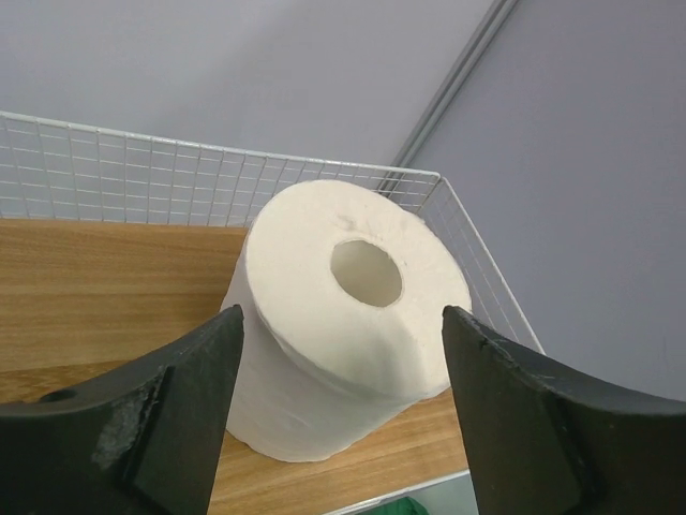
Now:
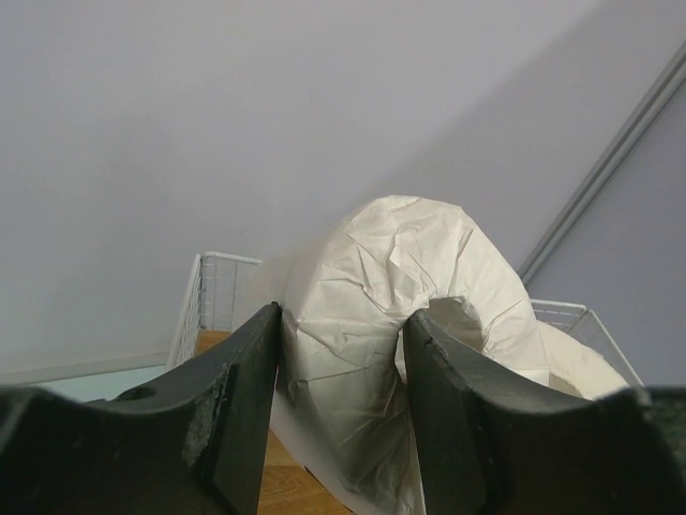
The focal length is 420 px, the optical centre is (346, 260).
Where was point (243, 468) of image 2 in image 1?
on the gripper
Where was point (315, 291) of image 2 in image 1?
moved
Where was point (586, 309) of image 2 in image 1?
[440, 176]
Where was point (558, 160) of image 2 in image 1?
[431, 36]
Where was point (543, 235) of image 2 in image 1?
[418, 121]
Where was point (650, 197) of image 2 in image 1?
[512, 80]
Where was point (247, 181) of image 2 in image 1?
[55, 39]
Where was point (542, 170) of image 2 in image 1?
[416, 47]
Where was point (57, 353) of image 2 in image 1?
out of view
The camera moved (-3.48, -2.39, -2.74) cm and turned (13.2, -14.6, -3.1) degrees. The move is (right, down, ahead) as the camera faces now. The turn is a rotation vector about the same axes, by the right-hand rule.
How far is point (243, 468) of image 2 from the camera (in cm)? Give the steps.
In image 1: it moves with the camera, so can't triangulate
Estimated depth ≈ 9.6 cm
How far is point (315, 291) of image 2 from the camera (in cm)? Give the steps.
In image 1: it moved, so can't triangulate
Estimated depth ≈ 13.1 cm
